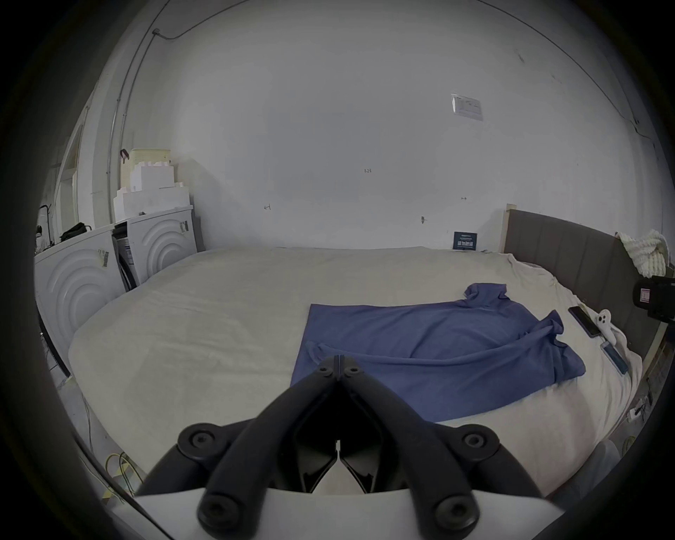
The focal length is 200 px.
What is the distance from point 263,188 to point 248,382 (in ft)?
3.903

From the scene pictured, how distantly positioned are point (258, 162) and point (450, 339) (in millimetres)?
1369

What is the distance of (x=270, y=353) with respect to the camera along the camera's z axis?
370 millimetres

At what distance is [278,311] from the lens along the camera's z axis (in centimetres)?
51.8

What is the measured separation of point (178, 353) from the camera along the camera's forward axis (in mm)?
331

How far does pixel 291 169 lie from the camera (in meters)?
1.110

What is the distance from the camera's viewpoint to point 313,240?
49.19 inches

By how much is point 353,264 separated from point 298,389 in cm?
78.7

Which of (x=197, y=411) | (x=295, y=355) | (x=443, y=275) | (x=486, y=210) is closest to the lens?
(x=197, y=411)

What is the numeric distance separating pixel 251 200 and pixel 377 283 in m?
1.036

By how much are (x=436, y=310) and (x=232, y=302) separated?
59.5 cm

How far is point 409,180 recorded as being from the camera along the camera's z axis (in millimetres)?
1050

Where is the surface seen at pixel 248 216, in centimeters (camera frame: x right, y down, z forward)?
(-61.5, -37.4, 124.9)

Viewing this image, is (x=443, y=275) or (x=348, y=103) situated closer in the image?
(x=443, y=275)

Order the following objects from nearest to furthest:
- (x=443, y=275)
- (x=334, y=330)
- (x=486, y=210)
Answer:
(x=334, y=330)
(x=443, y=275)
(x=486, y=210)

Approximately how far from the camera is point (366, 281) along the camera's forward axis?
0.693 meters

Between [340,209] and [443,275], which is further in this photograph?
[340,209]

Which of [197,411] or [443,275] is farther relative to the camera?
[443,275]

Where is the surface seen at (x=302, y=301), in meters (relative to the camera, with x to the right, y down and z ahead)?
(-0.103, 0.088, 0.568)

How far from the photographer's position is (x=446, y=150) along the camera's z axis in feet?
3.103

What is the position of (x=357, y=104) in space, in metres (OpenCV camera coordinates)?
(0.114, -0.996, 0.918)

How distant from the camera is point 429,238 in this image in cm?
115.2

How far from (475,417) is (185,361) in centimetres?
55.6
